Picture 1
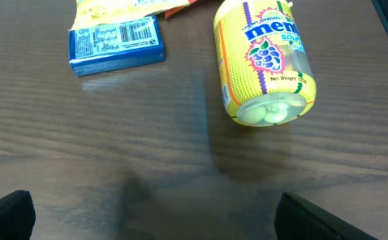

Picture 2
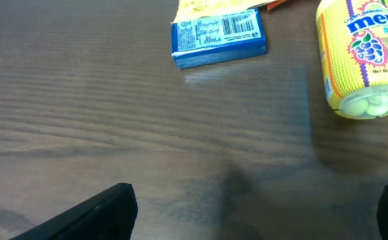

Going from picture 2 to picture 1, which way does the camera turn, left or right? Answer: right
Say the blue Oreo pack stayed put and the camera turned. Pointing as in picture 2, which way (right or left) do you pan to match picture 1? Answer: right
